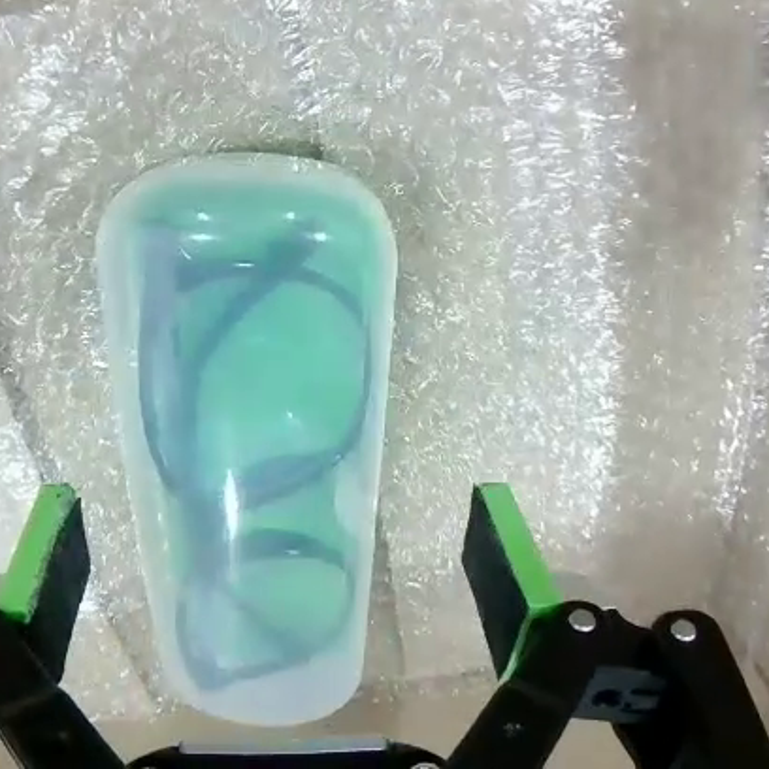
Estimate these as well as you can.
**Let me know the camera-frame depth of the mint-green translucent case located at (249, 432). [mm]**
152 mm, roughly.

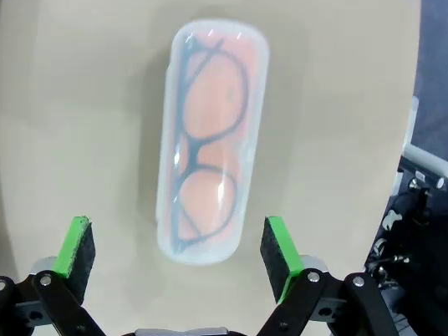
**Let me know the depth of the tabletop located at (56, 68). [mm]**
191 mm, roughly.

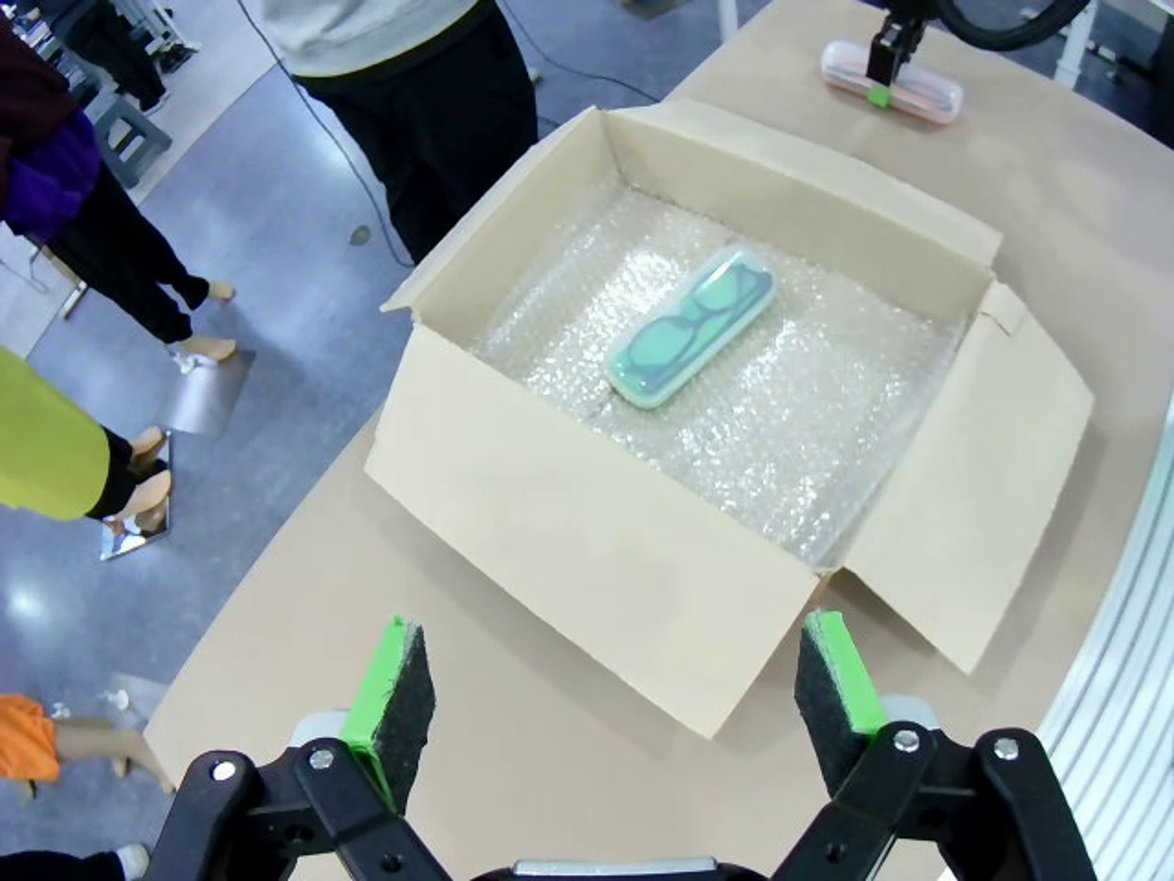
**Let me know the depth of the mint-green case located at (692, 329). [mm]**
517 mm, roughly.

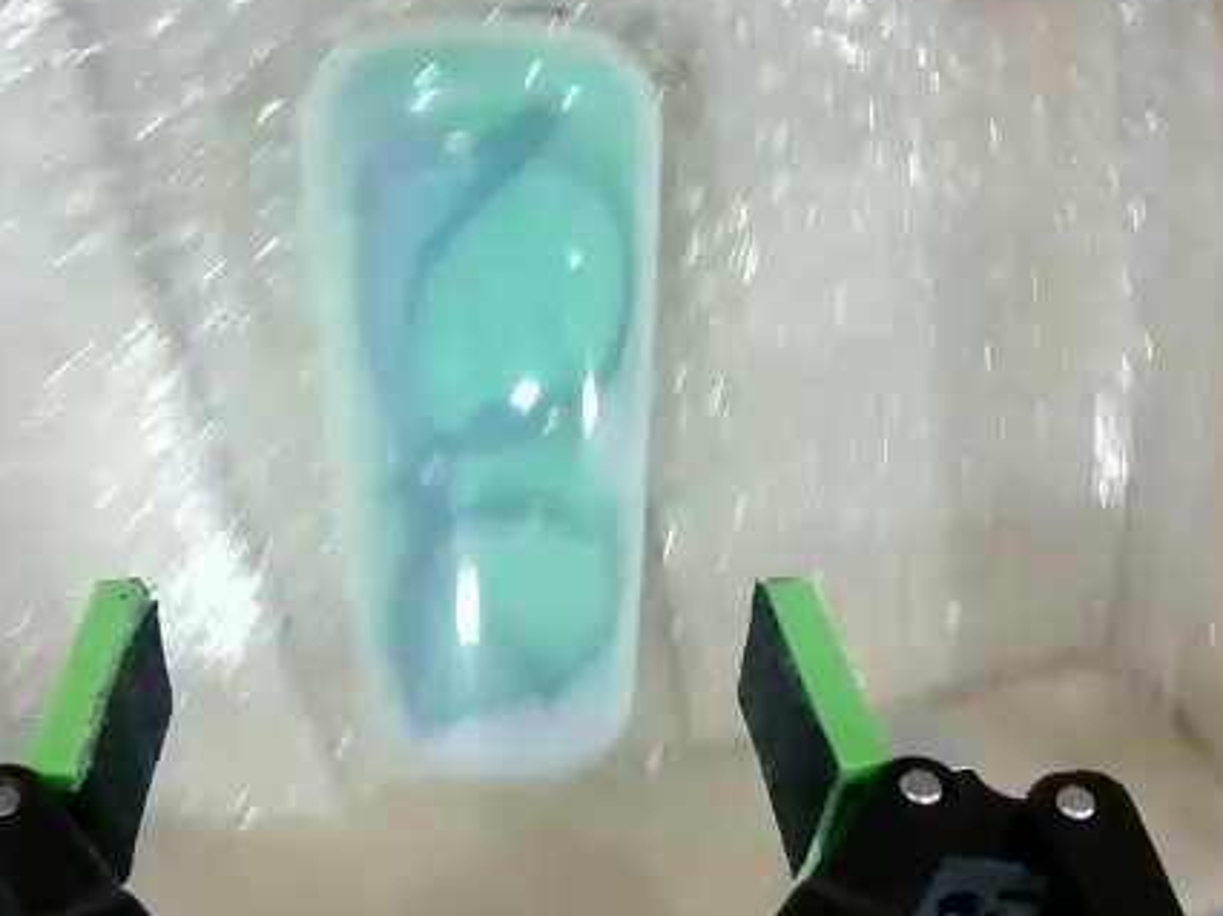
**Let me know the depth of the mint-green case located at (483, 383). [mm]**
192 mm, roughly.

